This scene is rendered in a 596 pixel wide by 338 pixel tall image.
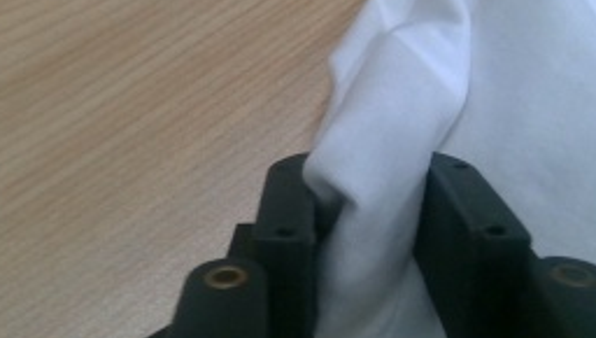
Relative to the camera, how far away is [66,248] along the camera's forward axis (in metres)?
0.110

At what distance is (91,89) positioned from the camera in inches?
4.89

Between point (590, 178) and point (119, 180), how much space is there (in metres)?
0.101

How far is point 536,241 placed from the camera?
9.7cm

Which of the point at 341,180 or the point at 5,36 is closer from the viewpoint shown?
the point at 341,180

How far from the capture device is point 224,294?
6.6 centimetres

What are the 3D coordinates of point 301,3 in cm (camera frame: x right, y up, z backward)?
(0.1, 4.5, -13.7)

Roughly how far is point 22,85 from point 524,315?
0.120m

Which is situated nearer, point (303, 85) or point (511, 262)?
point (511, 262)

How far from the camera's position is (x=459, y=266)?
0.247 ft

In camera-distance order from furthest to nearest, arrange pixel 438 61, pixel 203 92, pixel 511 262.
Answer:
pixel 203 92 > pixel 438 61 > pixel 511 262

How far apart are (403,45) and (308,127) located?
0.107ft

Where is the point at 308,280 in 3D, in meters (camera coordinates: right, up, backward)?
(0.002, -0.016, -0.073)

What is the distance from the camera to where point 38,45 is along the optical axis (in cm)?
12.8

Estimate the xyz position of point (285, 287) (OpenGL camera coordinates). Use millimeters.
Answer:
(-2, -17, -73)

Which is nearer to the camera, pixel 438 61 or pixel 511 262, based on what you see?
pixel 511 262

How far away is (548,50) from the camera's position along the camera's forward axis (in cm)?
11.2

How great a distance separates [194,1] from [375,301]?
93mm

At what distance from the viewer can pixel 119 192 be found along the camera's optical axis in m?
0.115

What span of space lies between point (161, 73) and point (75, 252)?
47 mm

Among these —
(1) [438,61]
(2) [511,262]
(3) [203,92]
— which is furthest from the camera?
(3) [203,92]

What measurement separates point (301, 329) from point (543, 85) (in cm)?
7.7

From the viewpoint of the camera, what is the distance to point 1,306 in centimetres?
10.5
